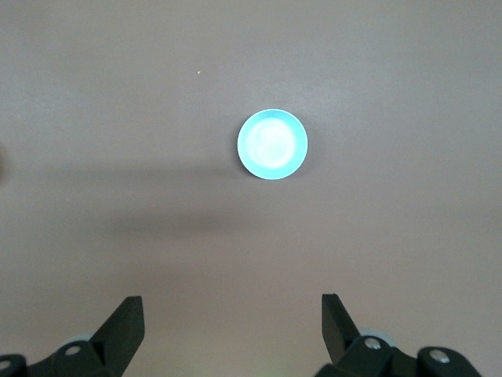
Q: What tool-frame translation puts the tip on the blue bowl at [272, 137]?
(1) left 5 cm / up 11 cm / forward 40 cm (2) left 5 cm / down 11 cm / forward 40 cm (3) right 5 cm / up 11 cm / forward 40 cm (4) right 5 cm / down 11 cm / forward 40 cm
A: 3
